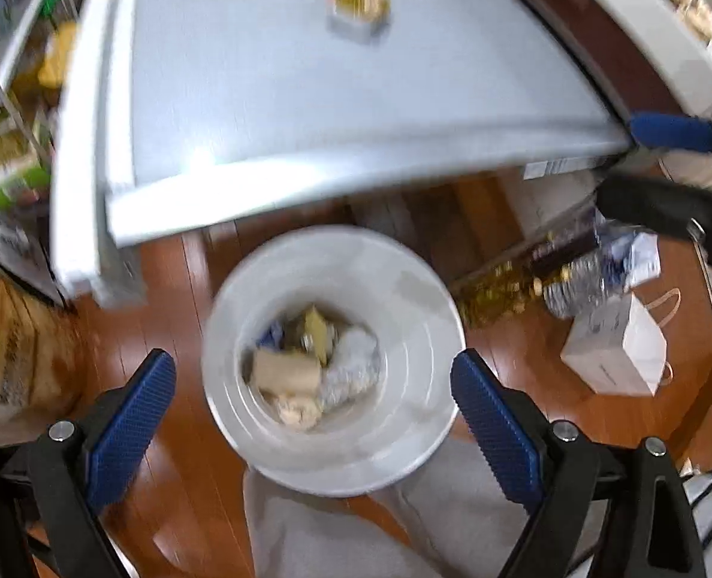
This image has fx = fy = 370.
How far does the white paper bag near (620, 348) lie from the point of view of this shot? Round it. 31in
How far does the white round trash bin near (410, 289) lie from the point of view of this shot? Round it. 17in
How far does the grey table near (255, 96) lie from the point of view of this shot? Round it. 6in
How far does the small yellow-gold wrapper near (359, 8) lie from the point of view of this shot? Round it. 7in
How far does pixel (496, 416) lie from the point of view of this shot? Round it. 3in
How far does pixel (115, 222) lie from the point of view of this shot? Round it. 5in
